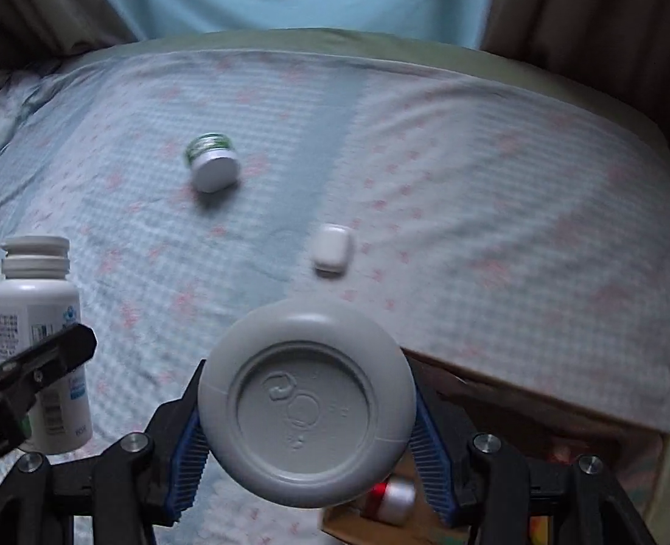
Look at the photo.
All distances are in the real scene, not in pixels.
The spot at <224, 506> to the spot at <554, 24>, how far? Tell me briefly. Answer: 0.885 meters or so.
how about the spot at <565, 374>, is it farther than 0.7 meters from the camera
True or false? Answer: false
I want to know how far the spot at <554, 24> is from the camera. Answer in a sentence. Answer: I'd estimate 0.467 meters.
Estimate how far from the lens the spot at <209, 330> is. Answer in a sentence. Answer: The camera is 0.437 meters from the spot at <209, 330>.
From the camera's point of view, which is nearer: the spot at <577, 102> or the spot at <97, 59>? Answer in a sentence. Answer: The spot at <577, 102> is closer.
